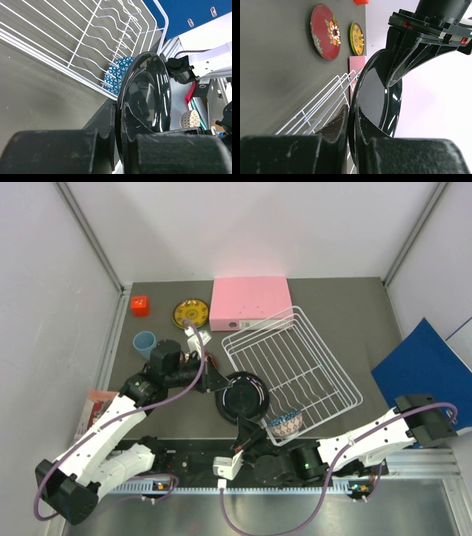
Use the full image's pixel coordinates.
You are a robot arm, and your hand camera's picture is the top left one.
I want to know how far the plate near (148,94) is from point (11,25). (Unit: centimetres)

The distance is about 28.2cm.

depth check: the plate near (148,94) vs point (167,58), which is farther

Point (167,58).

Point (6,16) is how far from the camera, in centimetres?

Estimated at 26.0cm.

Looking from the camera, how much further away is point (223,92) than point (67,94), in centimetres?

Point (223,92) is farther by 70.2cm.

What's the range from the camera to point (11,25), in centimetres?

That's 26.4cm.

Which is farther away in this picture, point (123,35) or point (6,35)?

Point (123,35) is more distant.

